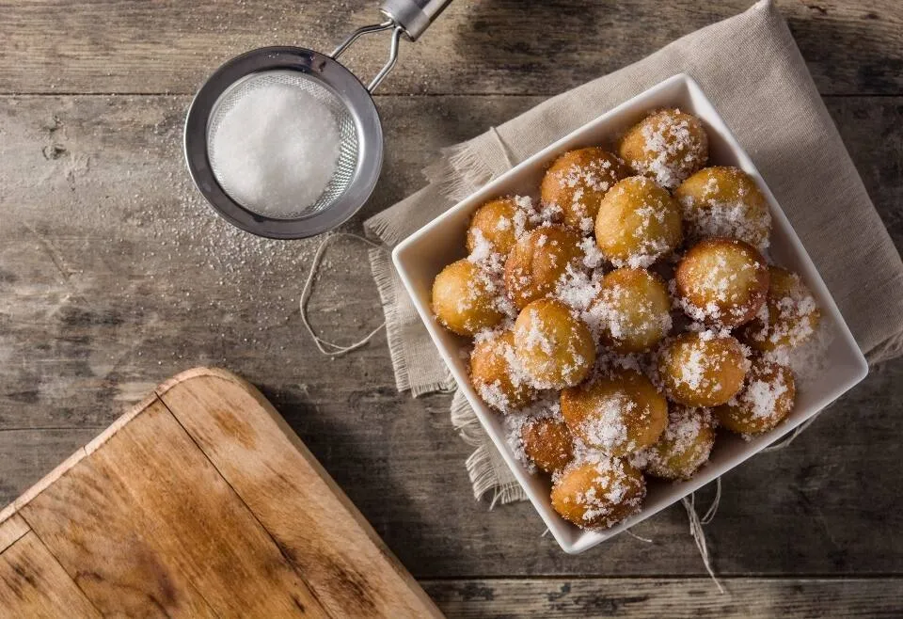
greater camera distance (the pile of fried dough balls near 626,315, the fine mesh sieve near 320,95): fine mesh sieve
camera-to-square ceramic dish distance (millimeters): 519
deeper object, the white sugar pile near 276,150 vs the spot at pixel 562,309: white sugar pile near 276,150
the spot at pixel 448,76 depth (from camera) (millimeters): 609
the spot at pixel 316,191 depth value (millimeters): 584
